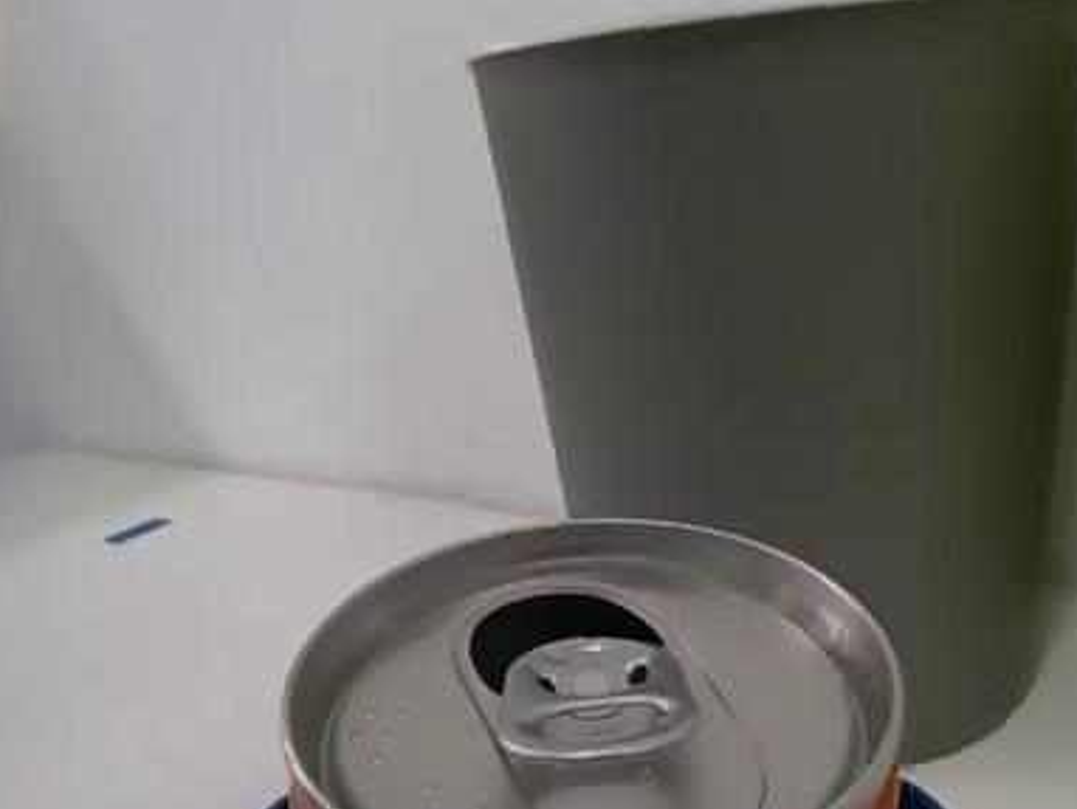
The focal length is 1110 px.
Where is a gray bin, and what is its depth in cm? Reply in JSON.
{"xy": [852, 294], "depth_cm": 29.1}
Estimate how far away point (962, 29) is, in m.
0.267
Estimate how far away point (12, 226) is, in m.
0.824
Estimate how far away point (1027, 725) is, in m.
0.361
